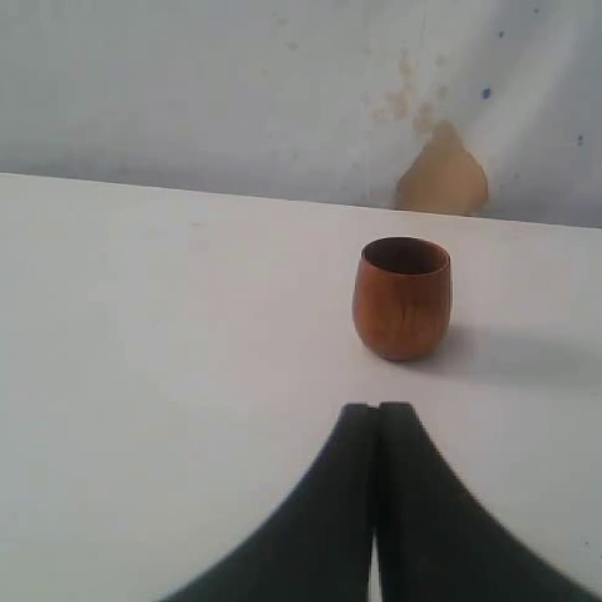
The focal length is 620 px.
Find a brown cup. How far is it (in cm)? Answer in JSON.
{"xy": [403, 282], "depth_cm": 42.0}
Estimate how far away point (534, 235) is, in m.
0.698
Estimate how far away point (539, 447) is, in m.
0.386
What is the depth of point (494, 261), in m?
0.630
